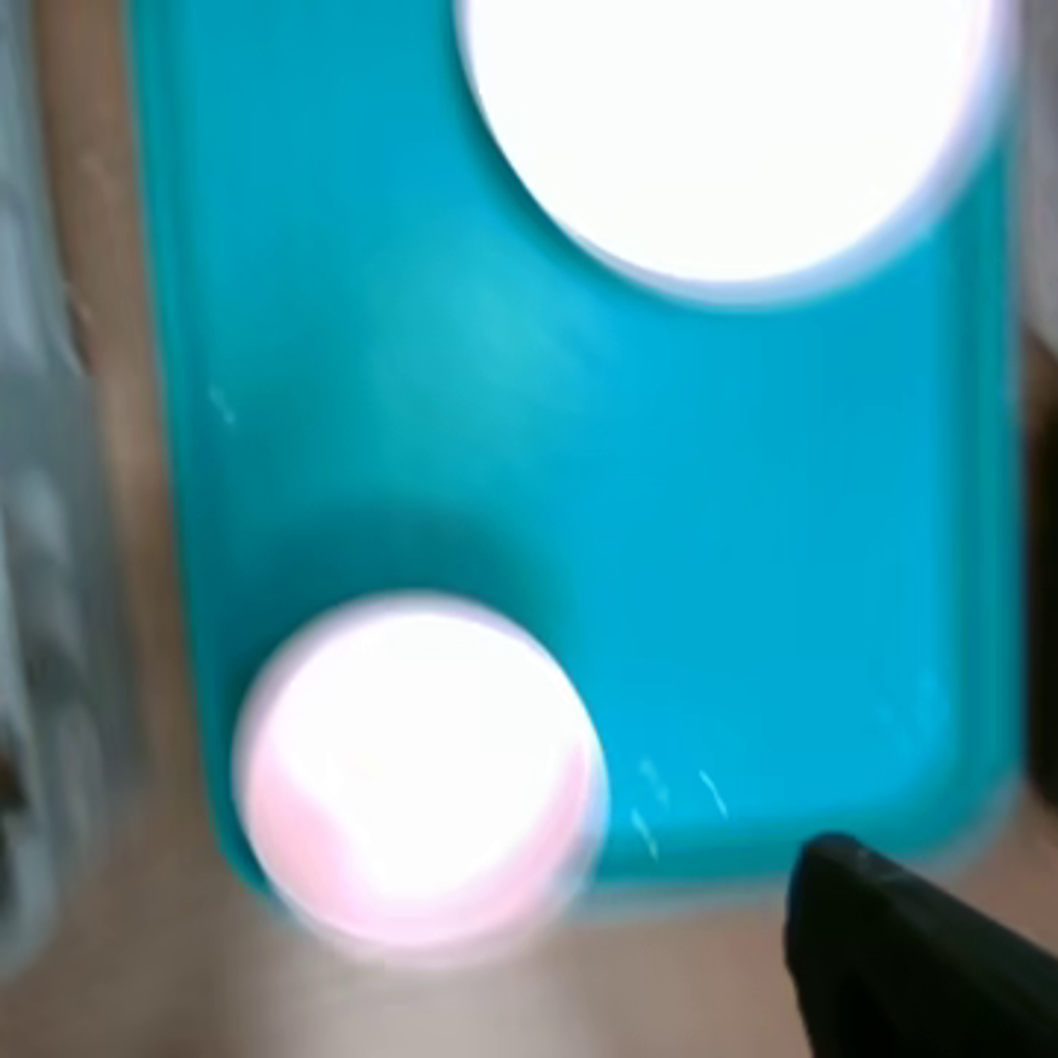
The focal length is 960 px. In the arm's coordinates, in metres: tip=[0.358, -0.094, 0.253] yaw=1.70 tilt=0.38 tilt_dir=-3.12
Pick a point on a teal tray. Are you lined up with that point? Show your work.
Teal tray: at (709, 483)
Going straight down, the gripper lands at: (356, 566)
Gap right in the image ≈ 0.131 m
Gap up in the image ≈ 0.032 m
Image right, in the arm's axes = (cos(yaw), sin(yaw)) = (cos(1.70), sin(1.70)) = (-0.129, 0.992)
Image up, in the arm's axes = (-sin(yaw), cos(yaw)) = (-0.992, -0.129)
Move = gap right × image right + gap up × image up = 0.131 × (-0.129, 0.992) + 0.032 × (-0.992, -0.129) = (-0.049, 0.126) m
Goal = tip + move = (0.358, -0.094) + (-0.049, 0.126) = (0.309, 0.032) m
Distance to move = √((-0.049)² + 0.126²) = 0.135 m
Lined up (within 0.02 m)? 0.135 ≥ 0.02, so no
